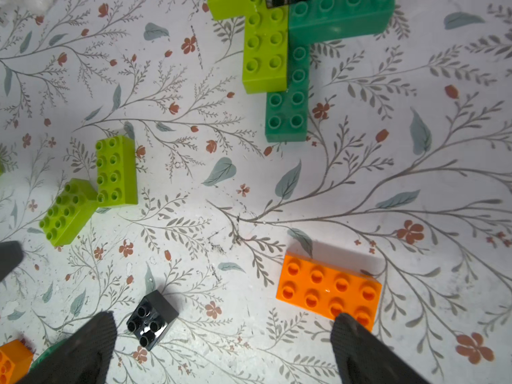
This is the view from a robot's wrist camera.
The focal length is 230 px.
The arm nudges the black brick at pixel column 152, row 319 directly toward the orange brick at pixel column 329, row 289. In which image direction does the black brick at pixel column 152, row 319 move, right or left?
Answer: right
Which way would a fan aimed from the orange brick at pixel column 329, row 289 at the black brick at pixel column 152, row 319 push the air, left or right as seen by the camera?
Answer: left
